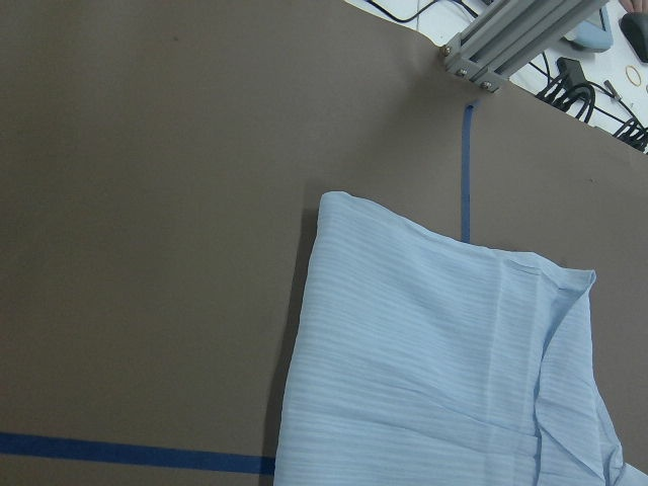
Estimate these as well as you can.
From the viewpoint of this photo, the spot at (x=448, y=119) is 46 cm away.
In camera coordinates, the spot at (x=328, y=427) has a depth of 32 cm.
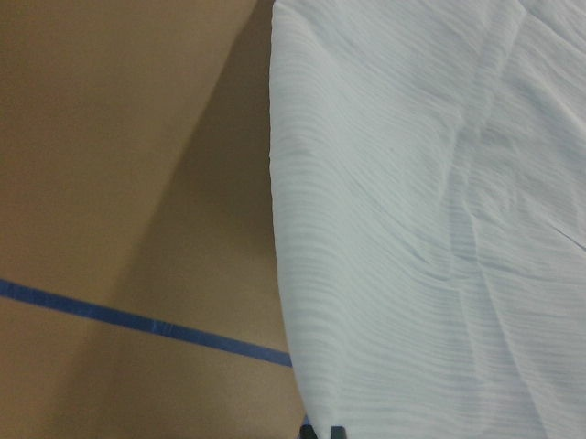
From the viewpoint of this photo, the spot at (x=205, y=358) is 28 cm away.
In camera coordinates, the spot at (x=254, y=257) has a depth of 31 cm.
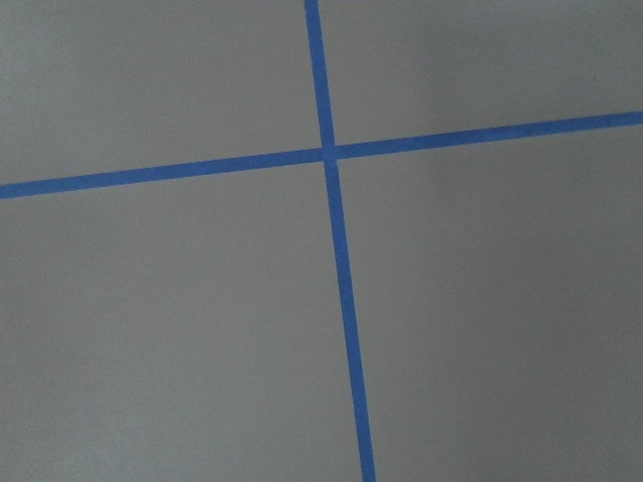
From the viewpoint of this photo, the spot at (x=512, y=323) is 35 cm away.
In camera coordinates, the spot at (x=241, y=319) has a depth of 34 cm.
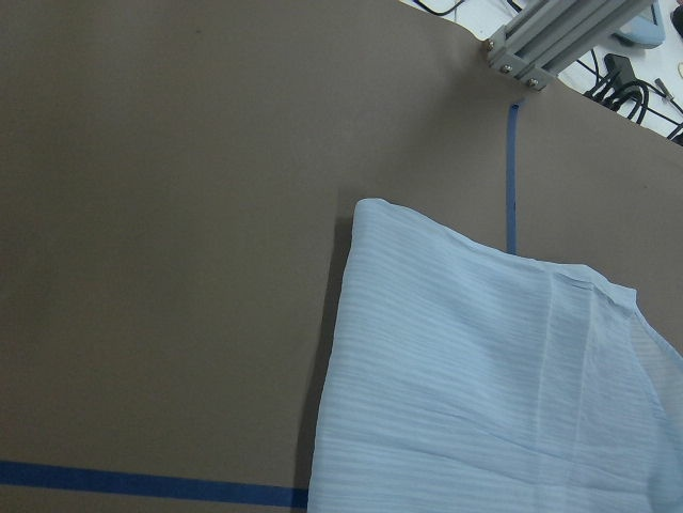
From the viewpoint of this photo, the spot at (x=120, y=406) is 26 cm away.
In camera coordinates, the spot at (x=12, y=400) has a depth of 24 cm.
